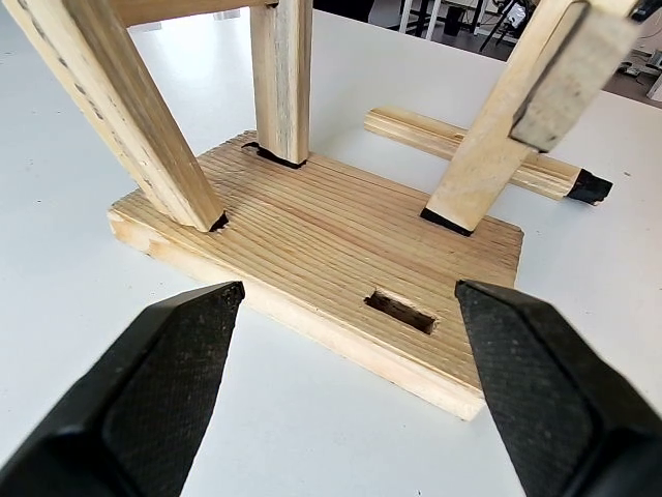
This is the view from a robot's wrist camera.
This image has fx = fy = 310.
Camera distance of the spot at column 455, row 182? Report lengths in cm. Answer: Approximately 19.6 centimetres.
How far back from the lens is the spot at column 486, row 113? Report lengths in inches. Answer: Approximately 6.7 inches.
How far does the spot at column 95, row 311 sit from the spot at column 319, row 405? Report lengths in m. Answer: Approximately 0.135 metres.
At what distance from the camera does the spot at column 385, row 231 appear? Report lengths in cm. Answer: Approximately 20.7 centimetres.
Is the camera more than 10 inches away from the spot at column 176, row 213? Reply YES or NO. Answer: NO.
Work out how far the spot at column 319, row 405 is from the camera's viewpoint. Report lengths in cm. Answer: Approximately 15.0 centimetres.
